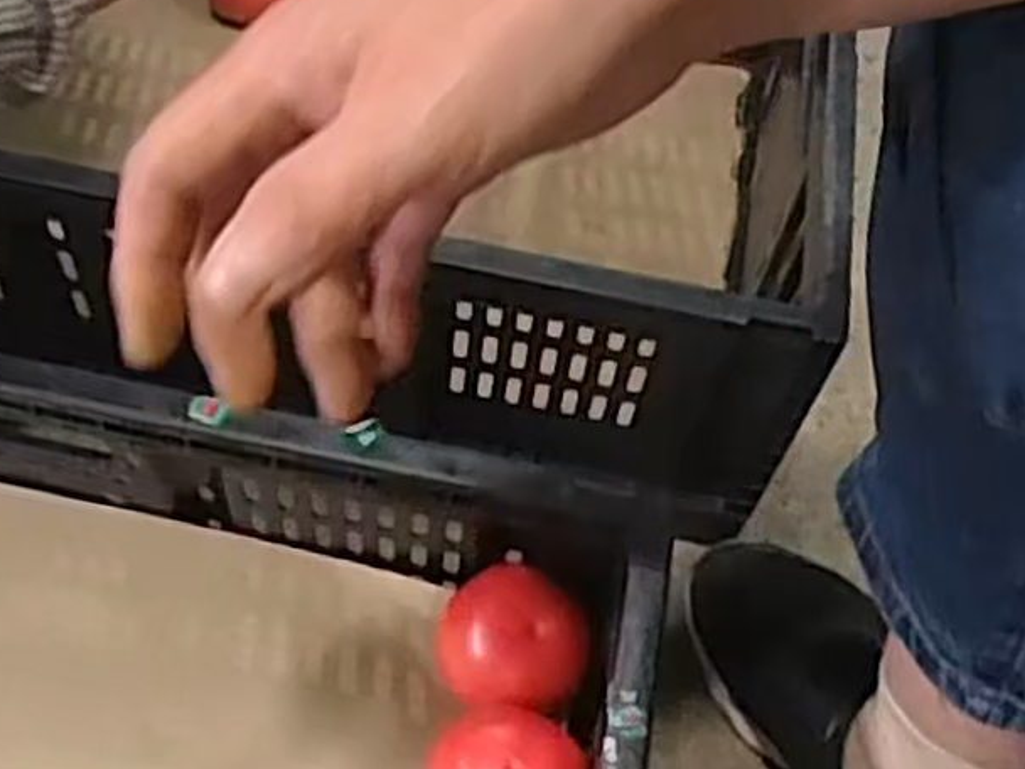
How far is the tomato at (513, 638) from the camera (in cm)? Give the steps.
Edge pixels: (436, 638), (590, 638)
Real size ≈ 6.6 cm
Size in the image = 590 - 436 = 154 px
Focal length ≈ 1300 px
Distance = focal length × real size / size in the image = 1300 × 6.6 / 154 = 55.7 cm
